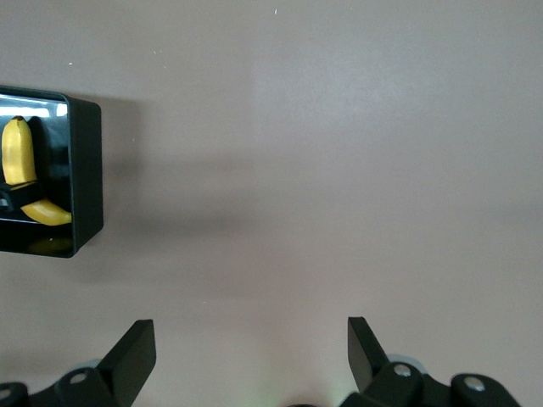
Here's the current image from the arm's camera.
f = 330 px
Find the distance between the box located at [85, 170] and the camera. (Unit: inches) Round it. The camera is 20 in from the box located at [85, 170].
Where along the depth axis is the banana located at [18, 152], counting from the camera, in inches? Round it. Roughly 20 in from the viewpoint.
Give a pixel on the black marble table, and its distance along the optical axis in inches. I don't see any black marble table in this image.
